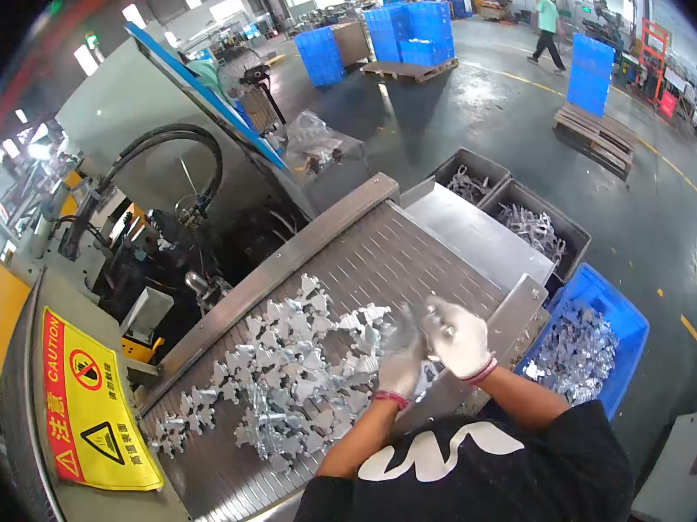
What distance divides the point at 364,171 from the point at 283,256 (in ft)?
2.640

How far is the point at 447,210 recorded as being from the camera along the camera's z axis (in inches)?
42.82

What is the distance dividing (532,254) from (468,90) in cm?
308.7

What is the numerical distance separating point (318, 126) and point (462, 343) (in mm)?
1468

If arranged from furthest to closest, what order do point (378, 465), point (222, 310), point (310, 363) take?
1. point (222, 310)
2. point (310, 363)
3. point (378, 465)

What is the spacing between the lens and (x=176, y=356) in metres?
0.724

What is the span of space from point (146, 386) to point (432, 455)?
0.994m

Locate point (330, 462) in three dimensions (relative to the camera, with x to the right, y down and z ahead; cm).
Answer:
(-3.6, 32.9, 34.6)

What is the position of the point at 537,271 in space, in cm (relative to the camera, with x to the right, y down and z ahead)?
(70.3, 3.0, 81.3)

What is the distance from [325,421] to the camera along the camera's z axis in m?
0.558

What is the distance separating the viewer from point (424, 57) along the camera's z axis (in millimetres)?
3069

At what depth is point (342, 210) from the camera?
0.866 m

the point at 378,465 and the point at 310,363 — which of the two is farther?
the point at 310,363

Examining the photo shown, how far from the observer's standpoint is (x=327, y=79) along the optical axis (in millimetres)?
3354

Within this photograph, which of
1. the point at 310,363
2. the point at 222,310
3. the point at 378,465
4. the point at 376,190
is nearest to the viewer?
the point at 378,465

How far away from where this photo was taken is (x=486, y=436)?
273 millimetres

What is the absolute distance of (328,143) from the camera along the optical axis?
1.359m

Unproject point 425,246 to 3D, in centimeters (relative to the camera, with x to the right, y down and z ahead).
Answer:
(22.7, -4.3, 76.6)

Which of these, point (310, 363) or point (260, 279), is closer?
point (310, 363)

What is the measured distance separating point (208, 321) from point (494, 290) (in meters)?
0.849

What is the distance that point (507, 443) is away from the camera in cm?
23.1

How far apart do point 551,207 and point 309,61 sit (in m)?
3.932
